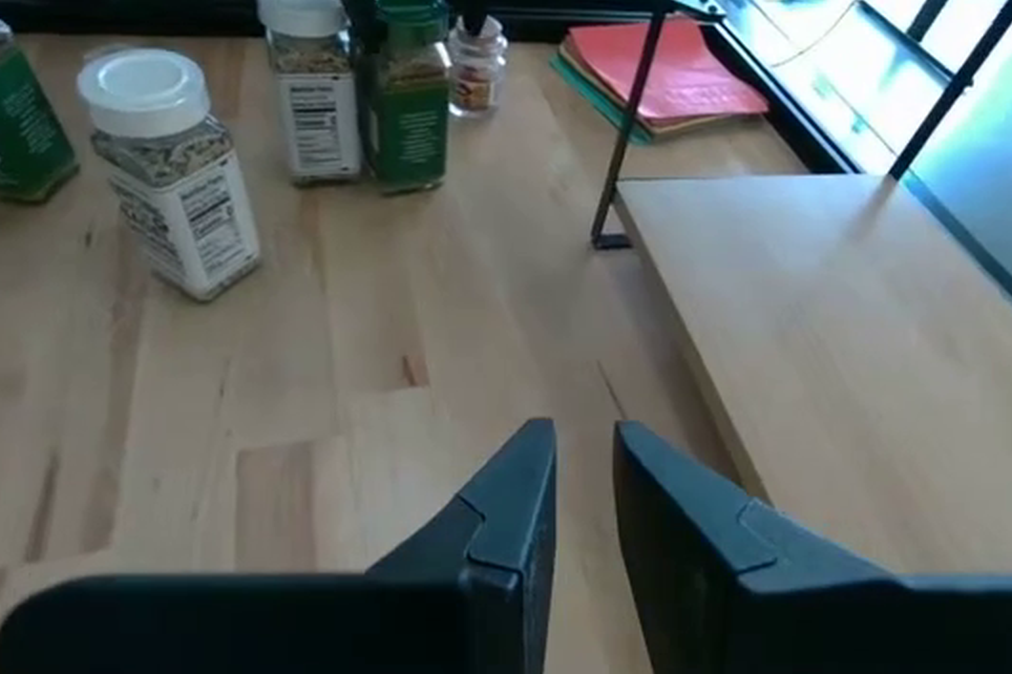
Input: The white-capped jar located at (163,142): how wide?
Output: 2.1 inches.
Input: From end to end, how long is the white-capped jar located at (163,142)?
Output: 4.4 inches.
Input: How far from the camera would you say the green-lidded spice jar located at (409,67) is?
Output: 12.8 inches.
Input: Find the distance between the white lid located at (142,86) and the camera.
Output: 9.4 inches.
